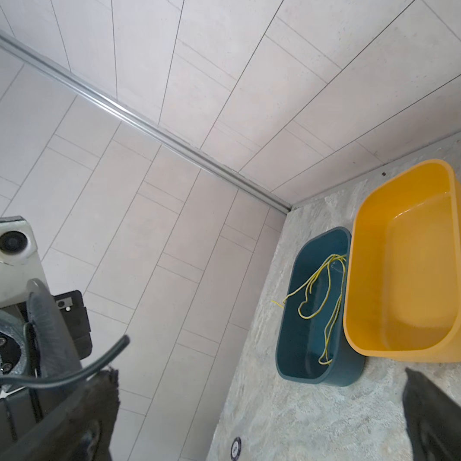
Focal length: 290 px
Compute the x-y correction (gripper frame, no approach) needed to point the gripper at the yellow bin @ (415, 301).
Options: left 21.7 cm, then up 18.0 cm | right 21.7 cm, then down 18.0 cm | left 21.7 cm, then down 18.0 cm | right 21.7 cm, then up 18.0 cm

right 21.7 cm, then down 18.0 cm

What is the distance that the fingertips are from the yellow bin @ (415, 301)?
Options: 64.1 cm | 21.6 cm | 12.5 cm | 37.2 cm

37.2 cm

